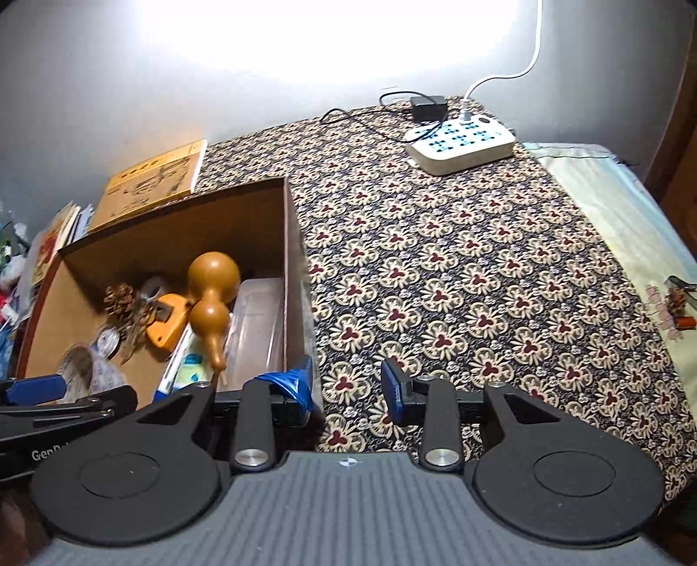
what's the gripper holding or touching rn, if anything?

The gripper's jaws look open over the table, and nothing is clearly held between them.

So how far away from us is the spot at pixel (x=522, y=141) in this picture?

The camera is 69.9 cm from the spot at pixel (x=522, y=141).

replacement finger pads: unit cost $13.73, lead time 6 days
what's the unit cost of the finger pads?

The finger pads cost $13.73 each.

Compute the depth of the spot at pixel (x=332, y=413) in camera coordinates.

Approximately 26.4 cm.

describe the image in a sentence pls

A dark gripper reaches over a table with a floral-patterned cover, with an open brown box of odds and ends on the left and a white power strip near the wall.

Is the patterned cloth at (x=479, y=279) nearer the camera than the spot at pixel (x=444, y=554) is? Return a boolean.

False

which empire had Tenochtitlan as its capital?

The Aztec Empire

Measure how much further back the spot at pixel (x=453, y=51) is relative to the spot at pixel (x=161, y=46).

I'd say 11.8 cm.

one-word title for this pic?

Tabletop

